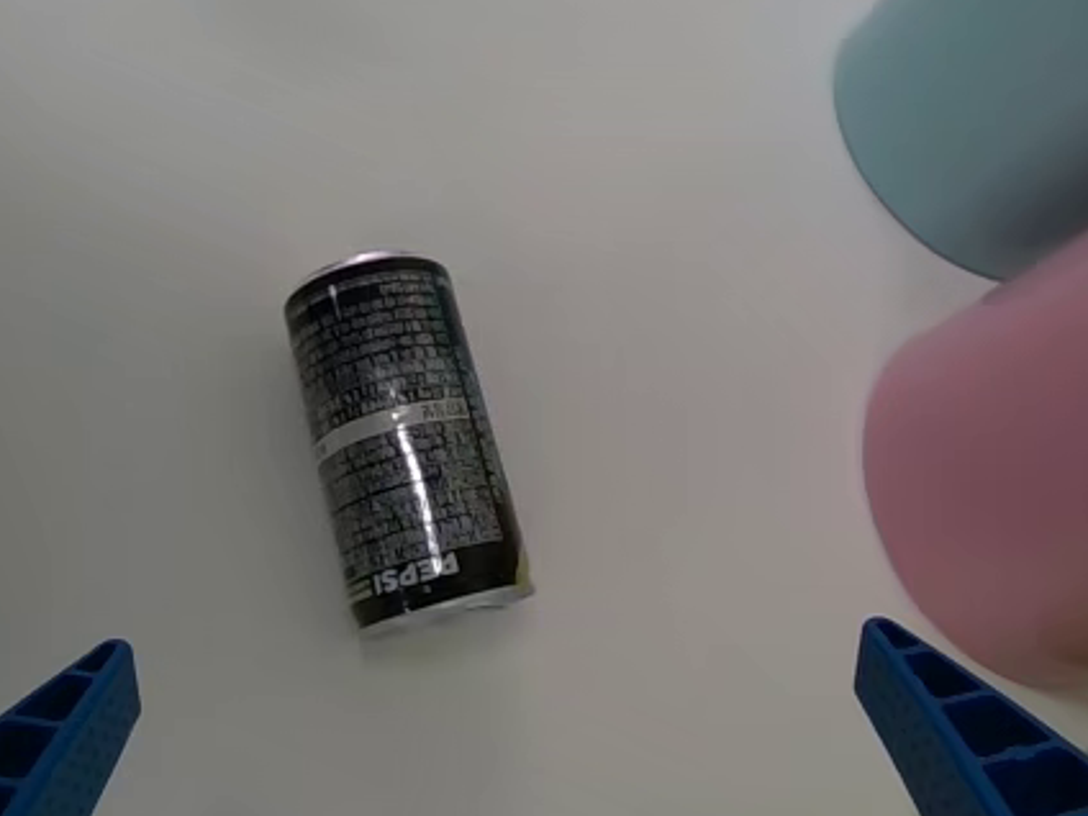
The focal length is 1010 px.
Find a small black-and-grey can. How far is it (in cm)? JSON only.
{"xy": [404, 445], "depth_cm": 27.2}
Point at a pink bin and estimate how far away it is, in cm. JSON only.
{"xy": [1012, 465], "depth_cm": 31.7}
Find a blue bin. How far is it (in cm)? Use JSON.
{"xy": [999, 55], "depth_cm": 36.9}
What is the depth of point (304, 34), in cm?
37.1
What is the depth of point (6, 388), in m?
0.29
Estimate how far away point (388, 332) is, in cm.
28.2
